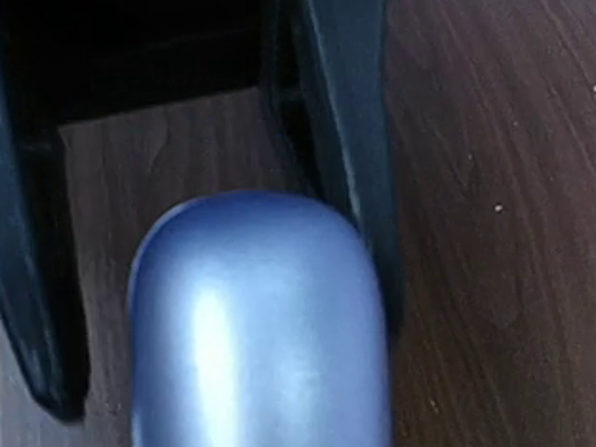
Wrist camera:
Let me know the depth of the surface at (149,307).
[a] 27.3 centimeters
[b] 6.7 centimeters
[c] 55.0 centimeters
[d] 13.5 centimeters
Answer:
[b]
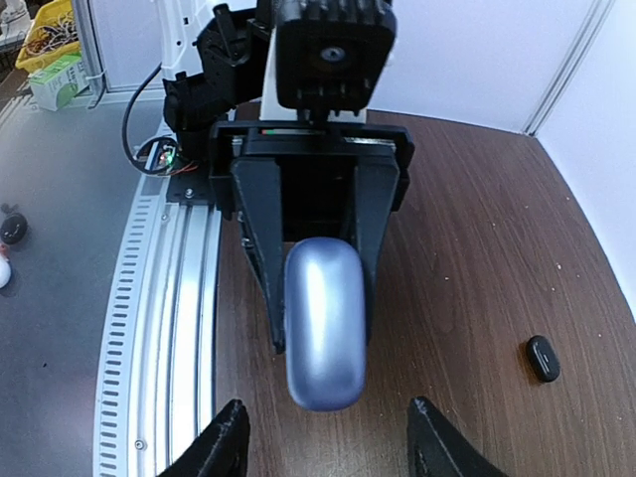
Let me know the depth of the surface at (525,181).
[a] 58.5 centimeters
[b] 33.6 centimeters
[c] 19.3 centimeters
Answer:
[a]
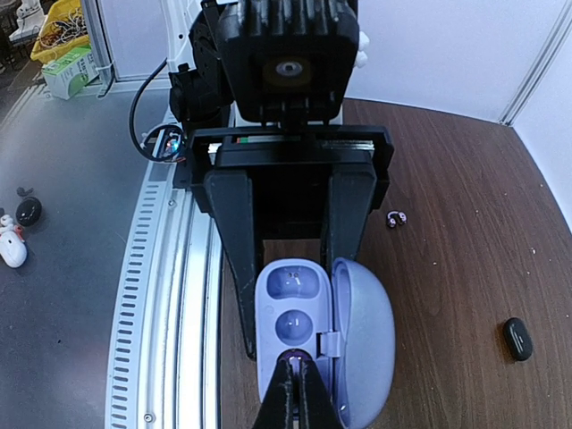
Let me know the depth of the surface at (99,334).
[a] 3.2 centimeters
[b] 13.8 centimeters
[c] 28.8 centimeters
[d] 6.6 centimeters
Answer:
[c]
